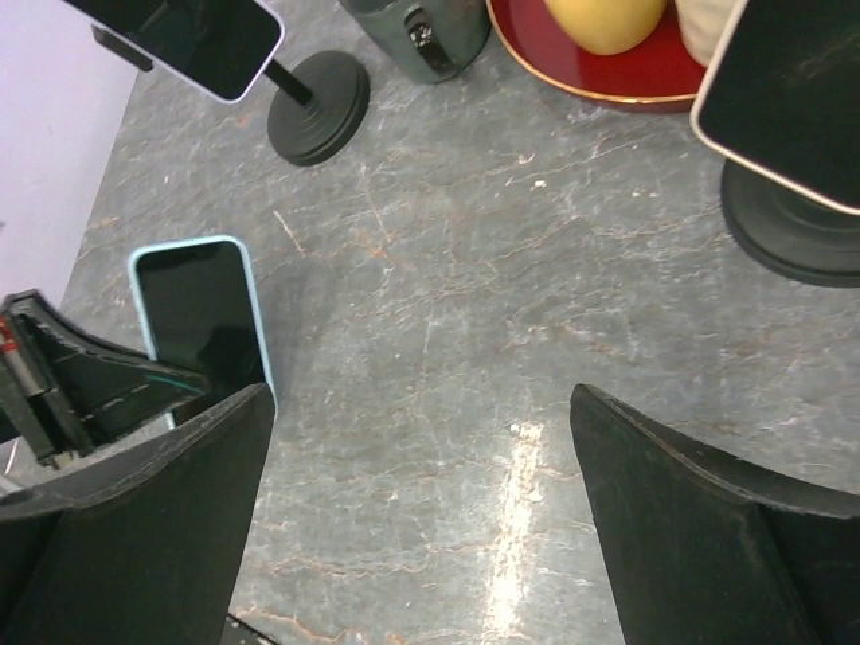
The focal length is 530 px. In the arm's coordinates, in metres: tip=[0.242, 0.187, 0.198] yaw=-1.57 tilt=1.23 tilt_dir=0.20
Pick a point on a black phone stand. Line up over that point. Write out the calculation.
Black phone stand: pixel (804, 241)
Where the gripper would land: (586, 444)
Error right in the image: about 0.121 m
Error up in the image: about 0.090 m
Image right, in the arm's axes = (cos(yaw), sin(yaw)) = (cos(-1.57), sin(-1.57)) = (0.001, -1.000)
Image up, in the arm's axes = (-sin(yaw), cos(yaw)) = (1.000, 0.001)
Move = error right * image right + error up * image up = 0.121 * (0.001, -1.000) + 0.090 * (1.000, 0.001) = (0.090, -0.121) m
New position = tip + move = (0.242, 0.187) + (0.090, -0.121) = (0.332, 0.066) m
Length of the move = sqrt(0.090^2 + (-0.121)^2) = 0.151 m
Already lined up (within 0.02 m)? 0.151 >= 0.02, so no
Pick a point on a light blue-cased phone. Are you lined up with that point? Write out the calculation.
Light blue-cased phone: pixel (148, 336)
Where the gripper would land: (586, 444)
Error right in the image: about -0.248 m
Error up in the image: about 0.073 m
Image right, in the arm's axes = (cos(yaw), sin(yaw)) = (cos(-1.57), sin(-1.57)) = (0.001, -1.000)
Image up, in the arm's axes = (-sin(yaw), cos(yaw)) = (1.000, 0.001)
Move = error right * image right + error up * image up = -0.248 * (0.001, -1.000) + 0.073 * (1.000, 0.001) = (0.073, 0.248) m
New position = tip + move = (0.242, 0.187) + (0.073, 0.248) = (0.315, 0.435) m
Length of the move = sqrt(0.073^2 + 0.248^2) = 0.259 m
Lined up (within 0.02 m)? 0.259 >= 0.02, so no
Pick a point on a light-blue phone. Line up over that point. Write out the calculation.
Light-blue phone: pixel (192, 285)
Where the gripper would land: (586, 444)
Error right in the image: about -0.222 m
Error up in the image: about 0.107 m
Image right, in the arm's axes = (cos(yaw), sin(yaw)) = (cos(-1.57), sin(-1.57)) = (0.001, -1.000)
Image up, in the arm's axes = (-sin(yaw), cos(yaw)) = (1.000, 0.001)
Move = error right * image right + error up * image up = -0.222 * (0.001, -1.000) + 0.107 * (1.000, 0.001) = (0.107, 0.222) m
New position = tip + move = (0.242, 0.187) + (0.107, 0.222) = (0.349, 0.409) m
Length of the move = sqrt(0.107^2 + 0.222^2) = 0.246 m
Already lined up (within 0.02 m)? 0.246 >= 0.02, so no
